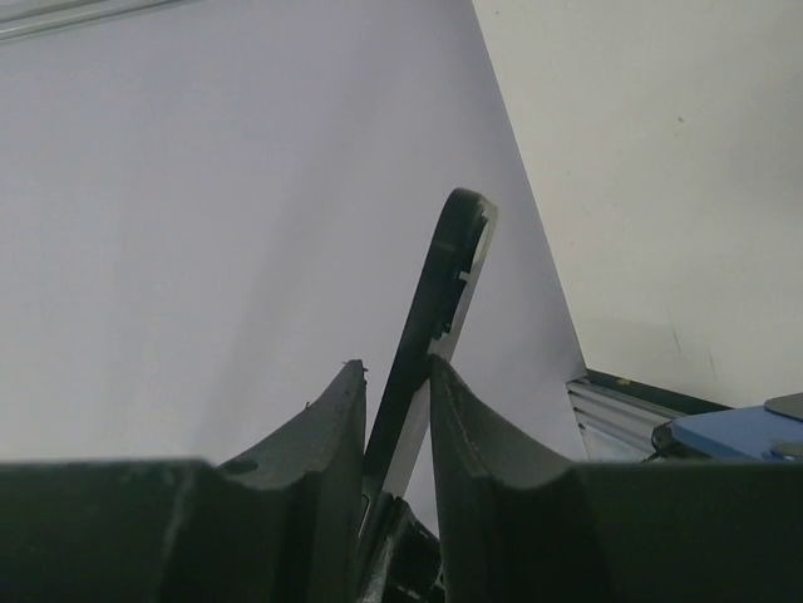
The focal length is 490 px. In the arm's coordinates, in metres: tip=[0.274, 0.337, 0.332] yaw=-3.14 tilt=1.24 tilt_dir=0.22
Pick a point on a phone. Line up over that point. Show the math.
Phone: pixel (433, 302)
Where the gripper would land: (401, 364)
Error right in the image: about -0.010 m (measured parallel to the ground, though from here the point appears right of the landing spot)
Error up in the image: about 0.016 m
Image right, in the arm's axes = (cos(yaw), sin(yaw)) = (cos(-3.14), sin(-3.14)) = (-1.000, -0.002)
Image up, in the arm's axes = (-sin(yaw), cos(yaw)) = (0.002, -1.000)
Move = error right * image right + error up * image up = -0.010 * (-1.000, -0.002) + 0.016 * (0.002, -1.000) = (0.010, -0.016) m
New position = tip + move = (0.274, 0.337) + (0.010, -0.016) = (0.284, 0.321) m
Distance to move = sqrt(0.010^2 + (-0.016)^2) = 0.019 m
Lined up already (within 0.02 m)? 0.019 < 0.02, so yes
